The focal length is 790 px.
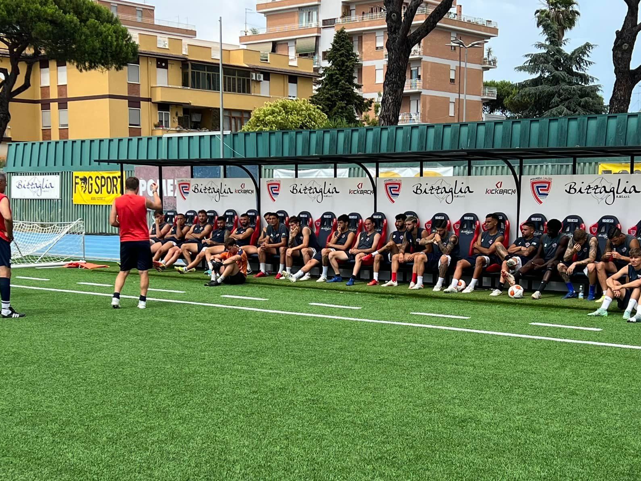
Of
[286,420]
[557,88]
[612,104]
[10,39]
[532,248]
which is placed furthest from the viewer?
[557,88]

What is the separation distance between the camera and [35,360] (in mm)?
7780

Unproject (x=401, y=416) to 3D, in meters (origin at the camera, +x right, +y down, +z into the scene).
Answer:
(0.60, 1.31, 5.91)

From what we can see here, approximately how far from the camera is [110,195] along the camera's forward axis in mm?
23724

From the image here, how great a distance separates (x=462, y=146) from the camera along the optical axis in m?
21.0

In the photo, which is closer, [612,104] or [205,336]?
[205,336]

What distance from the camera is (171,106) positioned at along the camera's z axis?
56992mm

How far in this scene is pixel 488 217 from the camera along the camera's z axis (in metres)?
13.6

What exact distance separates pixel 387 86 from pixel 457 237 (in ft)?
37.1

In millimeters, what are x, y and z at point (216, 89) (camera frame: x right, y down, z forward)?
(-7711, -11217, 59211)

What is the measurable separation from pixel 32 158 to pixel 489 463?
28.0m

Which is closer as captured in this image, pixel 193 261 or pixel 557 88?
pixel 193 261

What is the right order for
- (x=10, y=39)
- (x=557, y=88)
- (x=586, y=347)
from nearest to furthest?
(x=586, y=347), (x=10, y=39), (x=557, y=88)

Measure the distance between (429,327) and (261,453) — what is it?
5051mm

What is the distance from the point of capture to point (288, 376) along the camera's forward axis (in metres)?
7.14

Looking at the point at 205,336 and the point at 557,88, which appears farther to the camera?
the point at 557,88

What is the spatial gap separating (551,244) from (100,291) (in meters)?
7.59

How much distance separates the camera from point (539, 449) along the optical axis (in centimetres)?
515

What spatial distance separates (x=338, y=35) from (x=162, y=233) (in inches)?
1565

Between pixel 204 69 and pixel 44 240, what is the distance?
39.7m

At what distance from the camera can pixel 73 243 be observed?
25.1 metres

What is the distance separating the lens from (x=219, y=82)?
5962 centimetres

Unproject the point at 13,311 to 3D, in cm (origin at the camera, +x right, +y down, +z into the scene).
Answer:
(-408, 95, 1061)
